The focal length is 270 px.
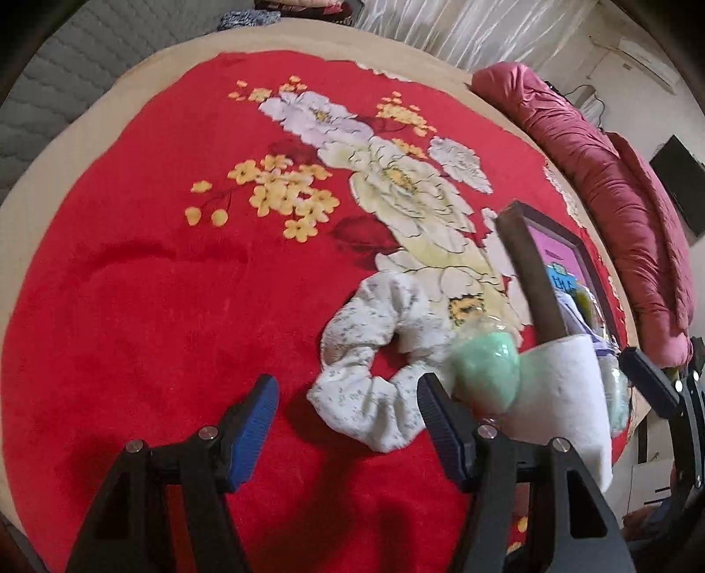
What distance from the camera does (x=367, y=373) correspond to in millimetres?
139

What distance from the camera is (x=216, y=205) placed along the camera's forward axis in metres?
0.171

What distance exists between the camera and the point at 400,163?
0.896 ft

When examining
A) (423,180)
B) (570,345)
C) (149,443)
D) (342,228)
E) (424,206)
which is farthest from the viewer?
(423,180)

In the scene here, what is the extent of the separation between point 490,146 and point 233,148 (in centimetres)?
46.4

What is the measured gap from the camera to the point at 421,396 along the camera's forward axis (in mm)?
114

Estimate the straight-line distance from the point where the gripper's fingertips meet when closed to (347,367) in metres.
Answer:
0.007

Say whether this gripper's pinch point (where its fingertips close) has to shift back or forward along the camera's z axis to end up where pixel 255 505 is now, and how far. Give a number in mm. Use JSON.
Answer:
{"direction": "back", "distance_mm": 23}

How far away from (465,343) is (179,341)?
17.0cm

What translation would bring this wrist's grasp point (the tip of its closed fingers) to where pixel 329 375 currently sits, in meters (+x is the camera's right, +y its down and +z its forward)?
(-0.010, -0.002, -0.002)

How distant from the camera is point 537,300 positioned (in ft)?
0.754

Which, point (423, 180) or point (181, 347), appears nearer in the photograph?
point (181, 347)

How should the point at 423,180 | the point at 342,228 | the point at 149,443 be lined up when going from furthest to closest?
the point at 423,180, the point at 342,228, the point at 149,443

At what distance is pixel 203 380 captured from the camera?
127 mm

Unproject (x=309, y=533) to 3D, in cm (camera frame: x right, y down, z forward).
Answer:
(-2.2, 12.3, 10.9)

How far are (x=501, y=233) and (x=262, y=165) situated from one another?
0.869 feet

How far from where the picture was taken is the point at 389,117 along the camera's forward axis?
0.323 metres

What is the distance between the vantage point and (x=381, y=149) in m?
0.277

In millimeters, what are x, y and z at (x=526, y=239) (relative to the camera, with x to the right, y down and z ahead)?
(194, -75, 244)

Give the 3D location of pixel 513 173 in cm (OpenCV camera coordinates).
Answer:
(30.8, -25.4, 39.4)

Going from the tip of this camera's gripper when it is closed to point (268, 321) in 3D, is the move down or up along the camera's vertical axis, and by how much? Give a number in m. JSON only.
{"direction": "up", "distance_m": 0.027}

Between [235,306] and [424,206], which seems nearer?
[235,306]

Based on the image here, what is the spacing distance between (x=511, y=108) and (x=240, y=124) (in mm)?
1024

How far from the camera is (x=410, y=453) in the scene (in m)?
0.145

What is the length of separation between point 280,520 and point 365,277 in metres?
0.162

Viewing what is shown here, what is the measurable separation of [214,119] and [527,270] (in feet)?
1.233
